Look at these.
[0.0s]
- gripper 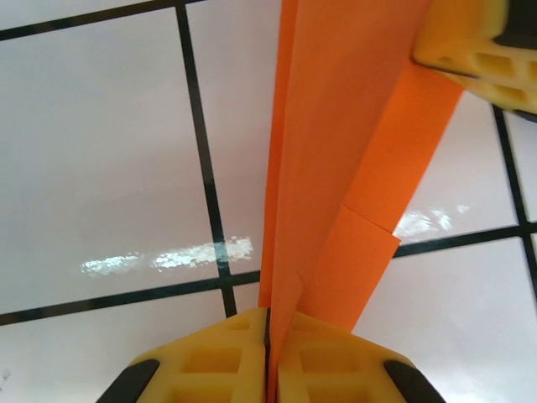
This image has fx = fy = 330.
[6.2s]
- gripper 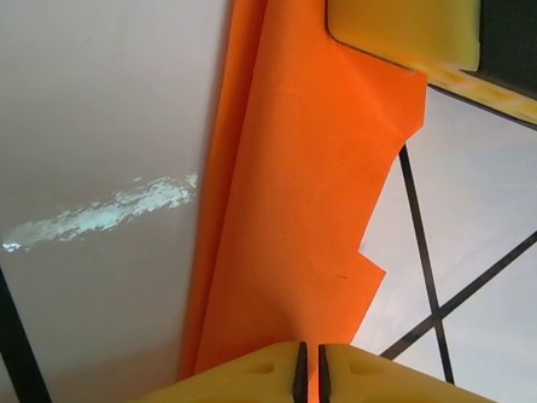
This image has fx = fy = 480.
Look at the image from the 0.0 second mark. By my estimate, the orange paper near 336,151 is 87 mm from the camera.
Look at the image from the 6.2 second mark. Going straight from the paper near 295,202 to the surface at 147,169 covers 32 mm.
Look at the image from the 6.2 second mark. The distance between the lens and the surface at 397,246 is 129 mm.
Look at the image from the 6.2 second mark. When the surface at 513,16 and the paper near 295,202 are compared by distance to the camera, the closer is the surface at 513,16.
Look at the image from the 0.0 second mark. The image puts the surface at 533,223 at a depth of 108 mm.
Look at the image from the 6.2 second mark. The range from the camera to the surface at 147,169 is 89 mm.
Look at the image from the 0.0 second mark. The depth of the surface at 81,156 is 116 mm.
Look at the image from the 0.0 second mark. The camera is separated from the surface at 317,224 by 87 mm.
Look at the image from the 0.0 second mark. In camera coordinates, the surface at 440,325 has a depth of 107 mm.
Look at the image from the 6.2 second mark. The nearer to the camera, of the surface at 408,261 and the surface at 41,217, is the surface at 41,217.
